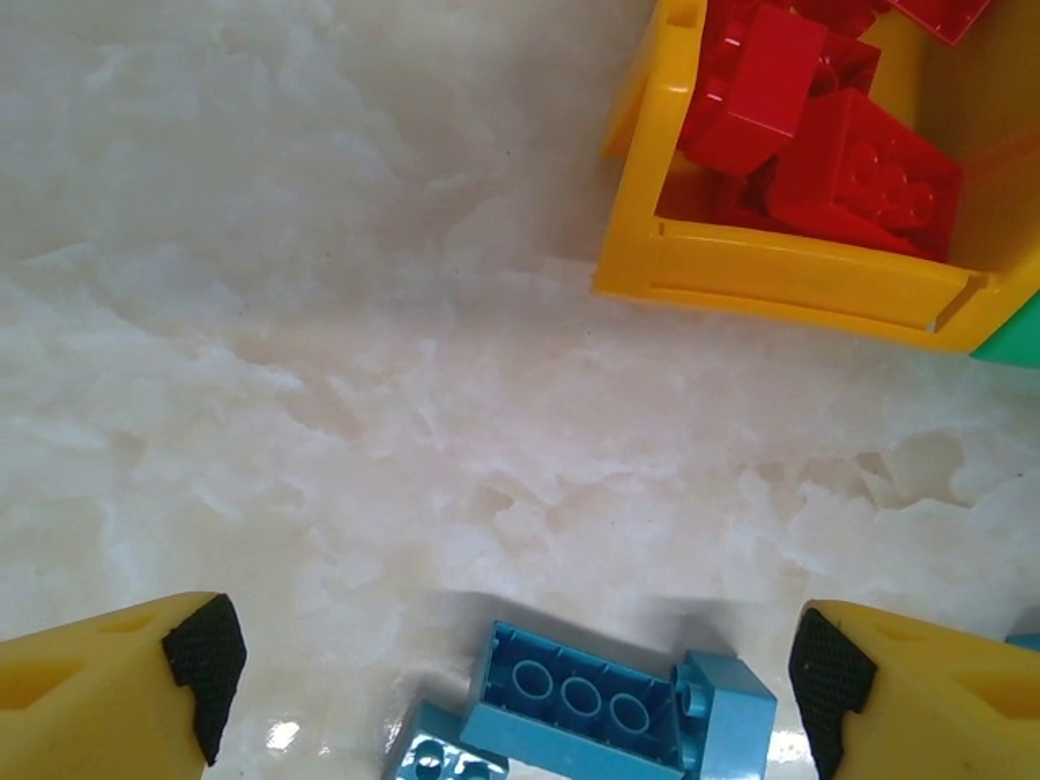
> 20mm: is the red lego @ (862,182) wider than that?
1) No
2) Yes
2
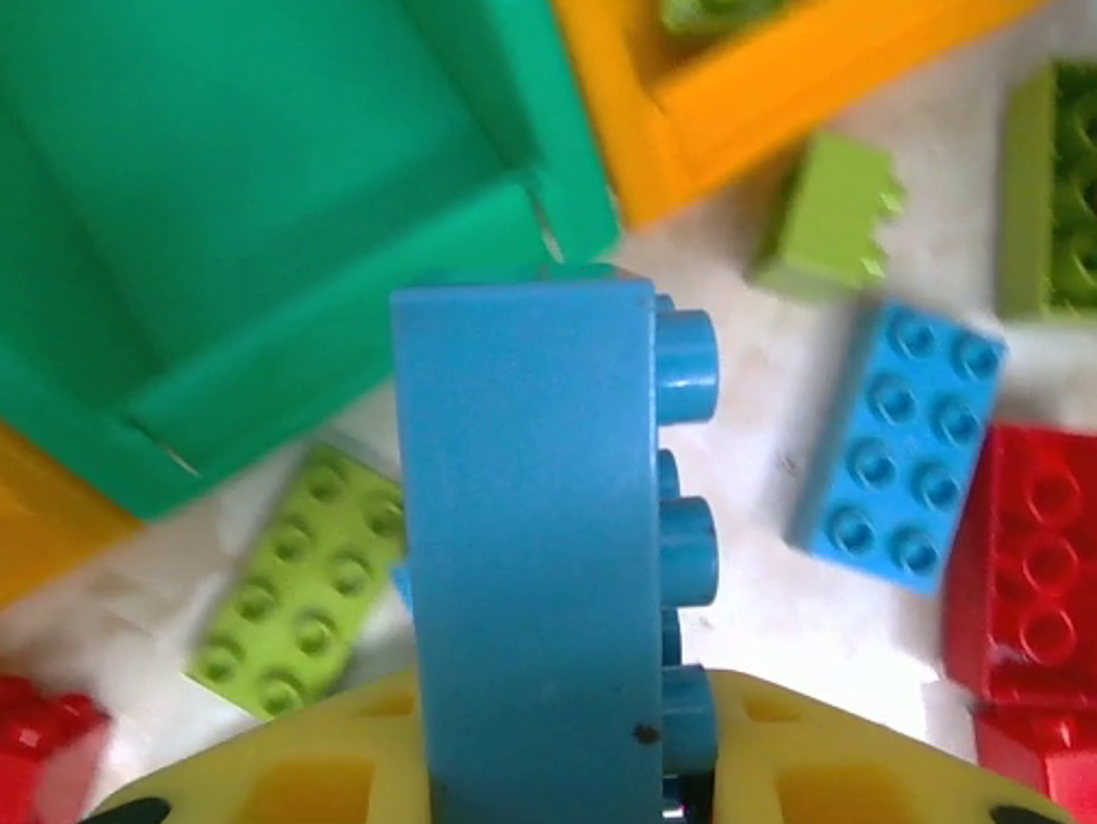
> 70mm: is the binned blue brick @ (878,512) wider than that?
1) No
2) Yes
1
